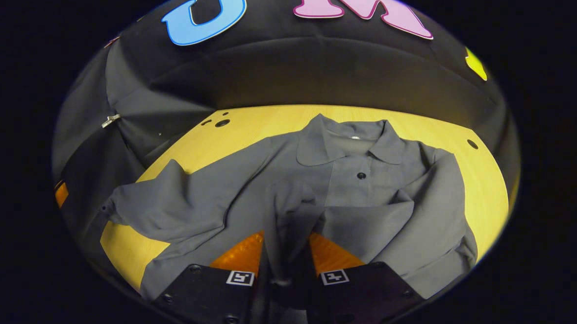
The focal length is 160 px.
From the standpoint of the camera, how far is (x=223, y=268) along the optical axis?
6.6 cm

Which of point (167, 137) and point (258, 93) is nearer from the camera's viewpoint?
point (258, 93)

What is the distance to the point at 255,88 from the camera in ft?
1.506

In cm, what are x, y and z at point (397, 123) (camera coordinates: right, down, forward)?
(30.4, -12.3, 34.8)

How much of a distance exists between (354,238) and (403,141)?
0.870ft

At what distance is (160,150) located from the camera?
54.6cm

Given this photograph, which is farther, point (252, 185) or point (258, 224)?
point (252, 185)

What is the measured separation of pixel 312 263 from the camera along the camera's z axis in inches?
3.02

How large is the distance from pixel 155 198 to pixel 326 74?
0.521 m

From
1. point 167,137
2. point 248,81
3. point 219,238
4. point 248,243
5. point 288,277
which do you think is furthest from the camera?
point 167,137

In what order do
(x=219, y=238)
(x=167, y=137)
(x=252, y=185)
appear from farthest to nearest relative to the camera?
(x=167, y=137), (x=252, y=185), (x=219, y=238)

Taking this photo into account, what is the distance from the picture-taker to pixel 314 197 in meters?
0.204

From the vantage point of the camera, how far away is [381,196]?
0.617 feet

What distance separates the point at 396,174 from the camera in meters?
0.213

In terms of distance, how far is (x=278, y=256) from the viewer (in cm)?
9.8

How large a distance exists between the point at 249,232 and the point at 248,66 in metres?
0.471

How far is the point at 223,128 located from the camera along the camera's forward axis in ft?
1.487

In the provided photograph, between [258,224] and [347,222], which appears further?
[258,224]

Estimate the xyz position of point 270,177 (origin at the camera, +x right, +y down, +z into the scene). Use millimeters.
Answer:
(-30, 29, 257)

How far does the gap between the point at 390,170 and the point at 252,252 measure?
245mm

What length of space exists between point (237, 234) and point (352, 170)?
0.663 feet

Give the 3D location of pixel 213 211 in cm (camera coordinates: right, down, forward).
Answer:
(-10.9, 8.3, 20.3)

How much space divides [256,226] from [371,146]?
25.8cm
